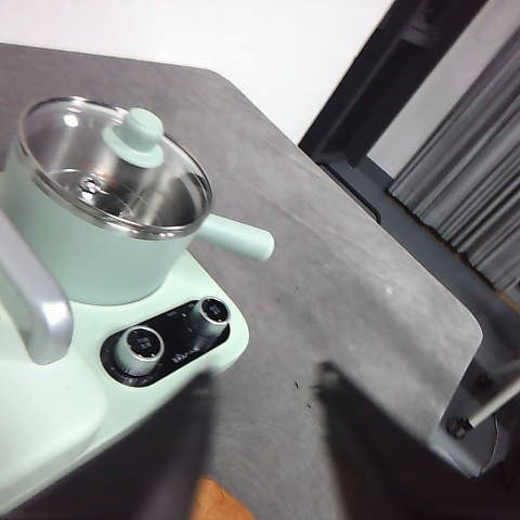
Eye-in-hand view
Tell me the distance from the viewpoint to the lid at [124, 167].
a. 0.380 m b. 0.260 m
a
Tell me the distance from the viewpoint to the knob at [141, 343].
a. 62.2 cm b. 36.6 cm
b
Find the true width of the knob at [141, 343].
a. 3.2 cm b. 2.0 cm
a
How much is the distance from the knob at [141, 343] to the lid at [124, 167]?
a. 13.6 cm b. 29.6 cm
a
